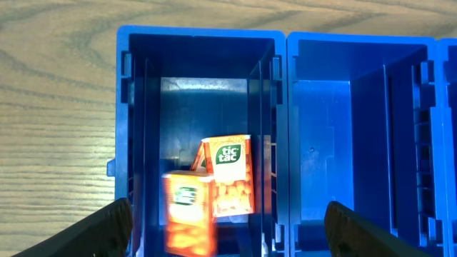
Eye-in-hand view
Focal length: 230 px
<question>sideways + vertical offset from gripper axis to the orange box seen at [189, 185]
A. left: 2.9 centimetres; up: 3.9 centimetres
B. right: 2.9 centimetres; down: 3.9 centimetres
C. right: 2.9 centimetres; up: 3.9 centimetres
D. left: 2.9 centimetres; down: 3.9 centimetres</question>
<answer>D. left: 2.9 centimetres; down: 3.9 centimetres</answer>
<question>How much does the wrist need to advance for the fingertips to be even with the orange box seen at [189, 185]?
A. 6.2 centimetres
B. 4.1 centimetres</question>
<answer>A. 6.2 centimetres</answer>
